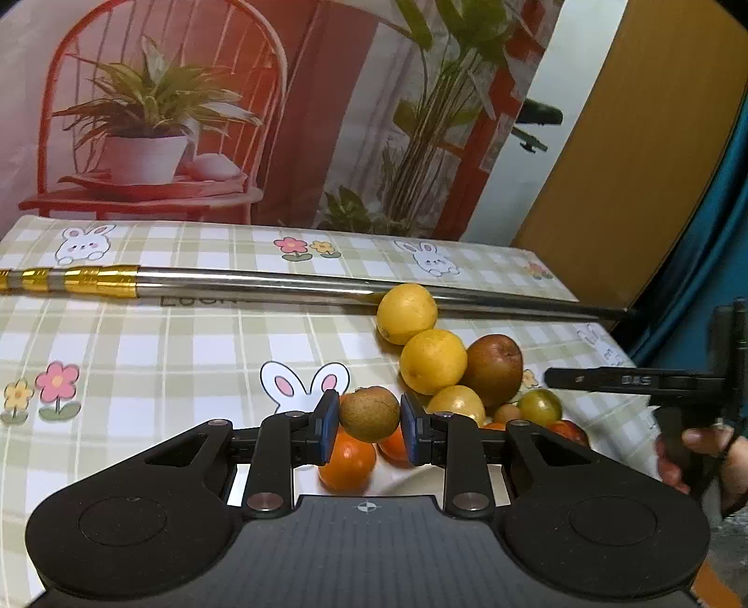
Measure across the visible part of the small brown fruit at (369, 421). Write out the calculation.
Actual size ≈ 2.3 cm
Endpoints: (369, 387), (369, 444)
Apparent size = 444 - 387 = 57 px
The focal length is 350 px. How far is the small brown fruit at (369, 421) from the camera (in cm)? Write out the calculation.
Distance from the camera = focal length * actual size / apparent size = 350 * 2.3 / 57 = 14.1 cm
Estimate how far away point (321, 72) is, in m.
0.442
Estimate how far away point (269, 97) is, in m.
0.443
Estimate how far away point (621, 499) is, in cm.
4.9
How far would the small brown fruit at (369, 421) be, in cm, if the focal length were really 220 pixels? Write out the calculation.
Distance from the camera = focal length * actual size / apparent size = 220 * 2.3 / 57 = 8.9 cm
